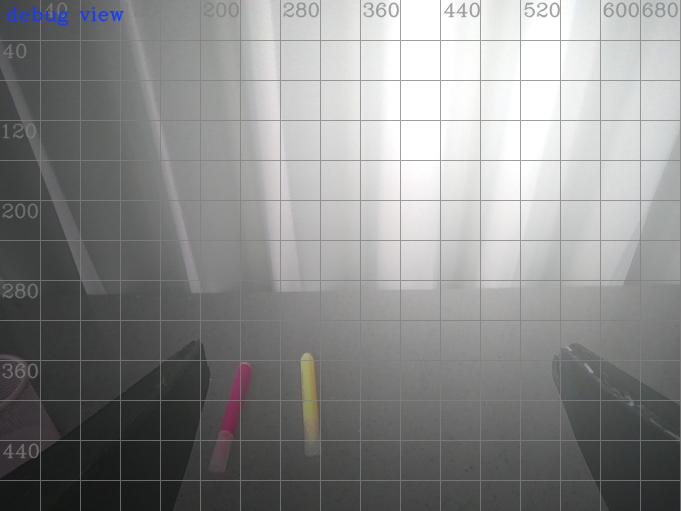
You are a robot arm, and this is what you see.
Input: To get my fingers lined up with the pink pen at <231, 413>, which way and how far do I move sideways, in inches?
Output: 4.8in to the left
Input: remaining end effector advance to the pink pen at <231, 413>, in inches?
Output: about 8.8in
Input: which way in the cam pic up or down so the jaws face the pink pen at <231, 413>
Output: down
